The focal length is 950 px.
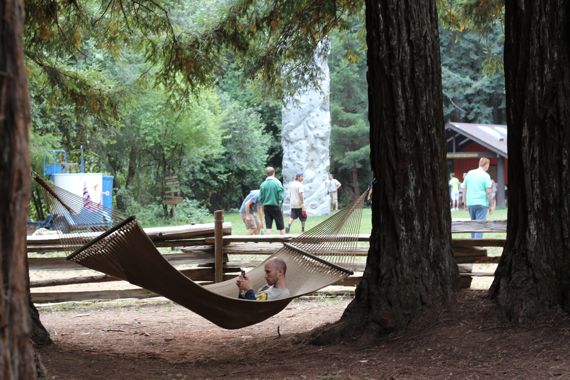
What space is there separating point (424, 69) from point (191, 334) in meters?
4.06

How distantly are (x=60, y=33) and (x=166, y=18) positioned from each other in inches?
43.9

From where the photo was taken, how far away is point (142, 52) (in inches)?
1347

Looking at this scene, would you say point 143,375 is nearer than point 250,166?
Yes

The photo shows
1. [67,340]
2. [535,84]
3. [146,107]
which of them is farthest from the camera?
[146,107]

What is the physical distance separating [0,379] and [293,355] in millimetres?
4400

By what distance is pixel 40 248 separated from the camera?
37.9 ft

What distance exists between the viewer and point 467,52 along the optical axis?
51562 millimetres

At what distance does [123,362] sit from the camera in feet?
22.9

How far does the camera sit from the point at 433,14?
6.59 metres

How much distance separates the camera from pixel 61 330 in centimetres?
918

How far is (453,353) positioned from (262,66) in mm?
5733

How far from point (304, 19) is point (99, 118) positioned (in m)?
2.67

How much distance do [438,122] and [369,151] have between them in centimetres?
4482

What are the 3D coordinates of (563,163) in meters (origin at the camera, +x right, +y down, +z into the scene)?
(1.74, -0.16, 5.92)

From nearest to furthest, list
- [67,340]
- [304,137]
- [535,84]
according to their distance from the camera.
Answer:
[535,84] → [67,340] → [304,137]

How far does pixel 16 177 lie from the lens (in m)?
2.58

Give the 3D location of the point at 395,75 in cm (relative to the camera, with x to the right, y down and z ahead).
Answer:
(75, -78, 646)

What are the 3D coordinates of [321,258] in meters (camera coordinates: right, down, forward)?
(0.29, 0.54, 7.48)

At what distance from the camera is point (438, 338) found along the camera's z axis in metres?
6.04

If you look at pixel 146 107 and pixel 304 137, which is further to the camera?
pixel 304 137

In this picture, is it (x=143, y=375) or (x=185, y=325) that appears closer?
(x=143, y=375)

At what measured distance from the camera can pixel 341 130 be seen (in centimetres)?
4772
